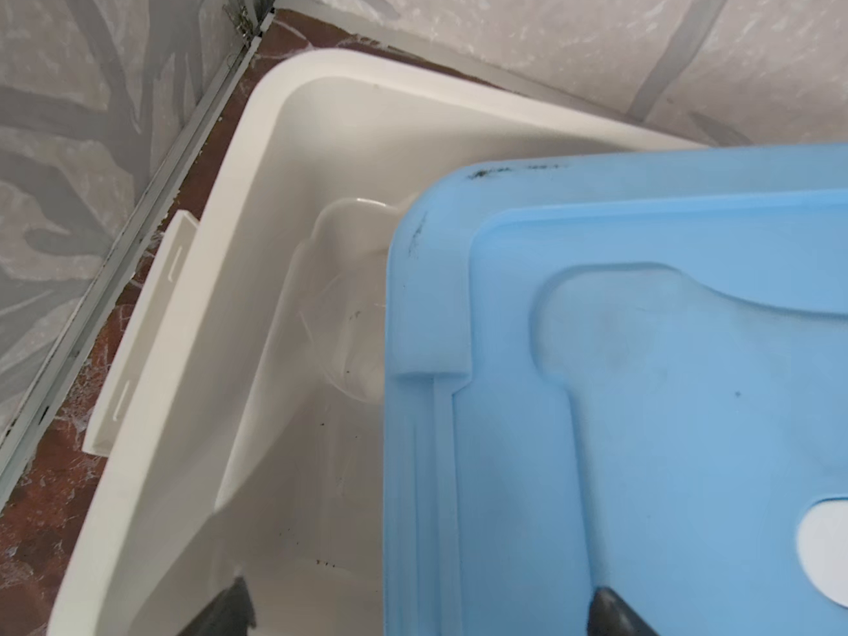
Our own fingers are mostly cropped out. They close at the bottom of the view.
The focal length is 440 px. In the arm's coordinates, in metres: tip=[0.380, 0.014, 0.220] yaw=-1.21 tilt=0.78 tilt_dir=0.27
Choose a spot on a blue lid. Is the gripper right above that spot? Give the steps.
Blue lid: pixel (692, 342)
Spot straight below the gripper: (403, 596)
Offset right in the picture ≈ 0.094 m
Offset up in the picture ≈ 0.068 m
Picture right, in the arm's axes = (cos(yaw), sin(yaw)) = (cos(-1.21), sin(-1.21)) = (0.353, -0.936)
Picture up, in the arm's axes = (-sin(yaw), cos(yaw)) = (0.936, 0.353)
Move = offset right × picture right + offset up × picture up = 0.094 × (0.353, -0.936) + 0.068 × (0.936, 0.353) = (0.097, -0.064) m
Target = tip + move = (0.380, 0.014) + (0.097, -0.064) = (0.477, -0.050) m
Length of the move = √(0.097² + (-0.064)²) = 0.116 m
Lined up (within 0.02 m)? 0.116 ≥ 0.02, so no
